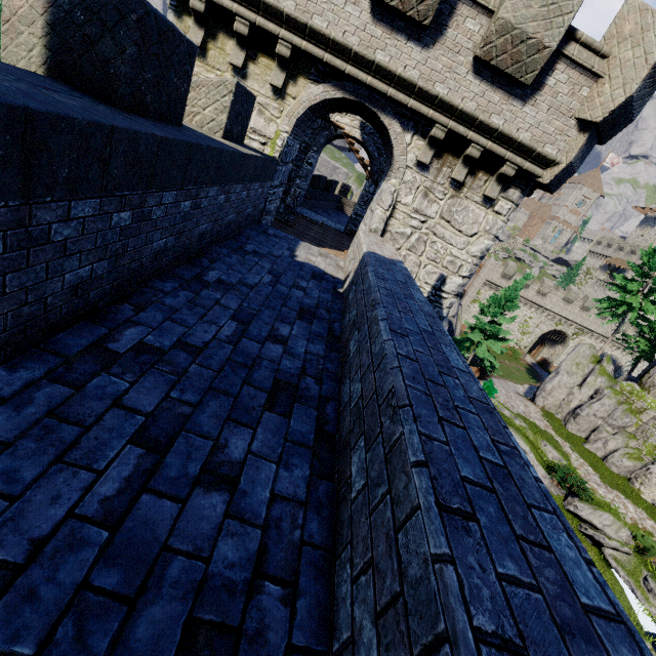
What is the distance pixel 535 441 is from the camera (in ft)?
73.0

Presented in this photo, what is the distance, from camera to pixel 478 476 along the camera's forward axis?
5.89ft

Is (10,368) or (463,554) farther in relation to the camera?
(10,368)

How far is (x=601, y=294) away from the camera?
6381 centimetres

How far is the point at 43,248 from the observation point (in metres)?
2.31

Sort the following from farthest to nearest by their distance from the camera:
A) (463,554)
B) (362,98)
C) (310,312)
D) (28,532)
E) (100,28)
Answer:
(362,98), (310,312), (100,28), (28,532), (463,554)

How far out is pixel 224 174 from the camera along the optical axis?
16.9 feet

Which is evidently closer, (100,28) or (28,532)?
(28,532)

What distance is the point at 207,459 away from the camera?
2393mm

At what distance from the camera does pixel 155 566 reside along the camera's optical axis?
5.69ft

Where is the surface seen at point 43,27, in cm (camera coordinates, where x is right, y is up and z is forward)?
(-273, 288, 314)

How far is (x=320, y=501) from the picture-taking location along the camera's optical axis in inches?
97.1

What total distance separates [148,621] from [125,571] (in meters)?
0.26

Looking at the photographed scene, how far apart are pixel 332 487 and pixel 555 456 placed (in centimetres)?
2517

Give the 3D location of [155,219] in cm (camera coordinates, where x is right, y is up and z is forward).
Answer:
(-192, 120, 365)

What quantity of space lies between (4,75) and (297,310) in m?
3.75

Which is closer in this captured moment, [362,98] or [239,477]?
[239,477]

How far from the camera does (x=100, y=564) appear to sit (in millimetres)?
1641

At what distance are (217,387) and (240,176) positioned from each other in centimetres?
442

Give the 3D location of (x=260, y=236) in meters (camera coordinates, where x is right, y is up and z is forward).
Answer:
(-1.64, 2.24, 8.02)

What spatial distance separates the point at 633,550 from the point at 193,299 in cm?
2525

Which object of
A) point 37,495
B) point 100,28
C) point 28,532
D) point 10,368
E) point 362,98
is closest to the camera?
point 28,532

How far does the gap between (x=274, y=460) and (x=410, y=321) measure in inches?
81.0
